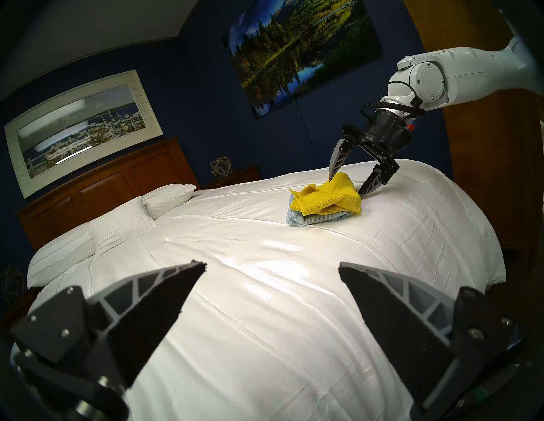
the pale blue towel at column 312, row 218 z-depth	0.423 metres.
the surface at column 416, row 185 distance from viewpoint	0.450 metres.
the surface at column 256, row 90 distance from viewpoint	1.689 metres.
the surface at column 325, row 371 camera range	0.198 metres.
depth reading for the surface at column 257, row 404	0.167 metres.
